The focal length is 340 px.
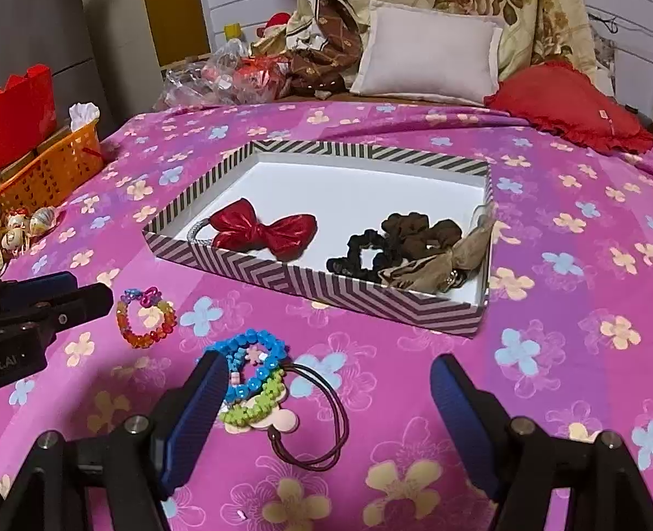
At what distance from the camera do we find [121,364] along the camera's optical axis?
0.770 feet

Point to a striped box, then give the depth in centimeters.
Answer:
(308,285), 25.3 centimeters

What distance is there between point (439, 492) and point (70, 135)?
803 millimetres

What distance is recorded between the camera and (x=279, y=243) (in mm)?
300

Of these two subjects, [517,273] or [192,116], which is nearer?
[517,273]

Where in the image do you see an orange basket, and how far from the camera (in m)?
(46,172), 0.482 m

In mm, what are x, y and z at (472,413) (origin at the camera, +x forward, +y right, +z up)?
(78, 40, -40)

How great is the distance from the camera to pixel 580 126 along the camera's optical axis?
470mm

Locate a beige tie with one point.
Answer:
[450,260]

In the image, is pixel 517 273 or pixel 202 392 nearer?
pixel 202 392

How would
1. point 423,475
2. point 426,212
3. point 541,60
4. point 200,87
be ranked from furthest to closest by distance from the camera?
1. point 200,87
2. point 541,60
3. point 426,212
4. point 423,475

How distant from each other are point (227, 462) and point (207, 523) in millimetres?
44

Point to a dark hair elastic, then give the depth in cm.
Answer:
(313,419), 19.4 cm

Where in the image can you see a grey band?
(261, 228)

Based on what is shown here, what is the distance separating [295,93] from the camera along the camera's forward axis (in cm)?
92.8

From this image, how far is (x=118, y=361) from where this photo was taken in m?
0.238

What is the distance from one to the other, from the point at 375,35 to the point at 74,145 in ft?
2.860

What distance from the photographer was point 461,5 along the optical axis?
731 mm

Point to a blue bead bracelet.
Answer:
(249,358)

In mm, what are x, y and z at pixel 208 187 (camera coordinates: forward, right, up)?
(398, -149, 99)

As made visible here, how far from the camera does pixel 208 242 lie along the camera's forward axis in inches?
13.08

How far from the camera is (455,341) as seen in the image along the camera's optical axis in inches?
8.79

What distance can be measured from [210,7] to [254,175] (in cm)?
116.8
